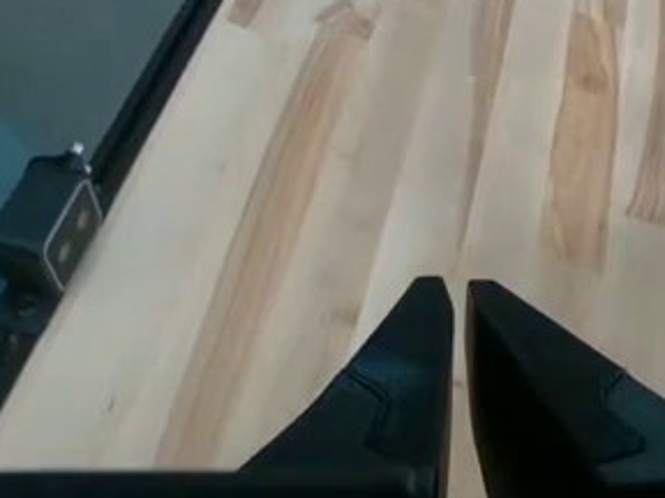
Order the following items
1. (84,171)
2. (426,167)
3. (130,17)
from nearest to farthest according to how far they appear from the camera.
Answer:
1. (84,171)
2. (426,167)
3. (130,17)

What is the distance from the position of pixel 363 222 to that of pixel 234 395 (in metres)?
0.119

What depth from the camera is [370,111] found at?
459 millimetres

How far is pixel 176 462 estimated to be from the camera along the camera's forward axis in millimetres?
351

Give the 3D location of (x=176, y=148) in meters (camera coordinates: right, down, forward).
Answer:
(-0.086, -0.056, 0.424)

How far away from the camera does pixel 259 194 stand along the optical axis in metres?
0.420

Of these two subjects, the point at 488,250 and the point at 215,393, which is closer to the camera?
the point at 215,393

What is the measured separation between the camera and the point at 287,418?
1.207 ft

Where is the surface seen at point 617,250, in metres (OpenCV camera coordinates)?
(0.173, 0.001, 0.444)

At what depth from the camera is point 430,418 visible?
6.8cm

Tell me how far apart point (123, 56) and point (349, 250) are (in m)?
1.185

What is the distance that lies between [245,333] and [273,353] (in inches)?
0.68

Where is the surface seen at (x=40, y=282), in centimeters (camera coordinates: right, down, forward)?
(-12.9, 1.4, 34.9)

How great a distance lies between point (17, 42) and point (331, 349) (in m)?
1.277

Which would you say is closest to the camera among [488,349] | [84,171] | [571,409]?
[571,409]

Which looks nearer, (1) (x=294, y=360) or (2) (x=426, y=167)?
(1) (x=294, y=360)

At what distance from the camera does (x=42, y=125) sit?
4.466 ft

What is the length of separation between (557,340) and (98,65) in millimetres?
1477

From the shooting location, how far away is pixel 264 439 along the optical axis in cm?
36.2

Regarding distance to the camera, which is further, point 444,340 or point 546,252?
point 546,252

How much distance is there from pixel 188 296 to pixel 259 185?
7.5 centimetres

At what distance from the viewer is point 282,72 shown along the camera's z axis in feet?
1.512

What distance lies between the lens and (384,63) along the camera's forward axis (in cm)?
47.9
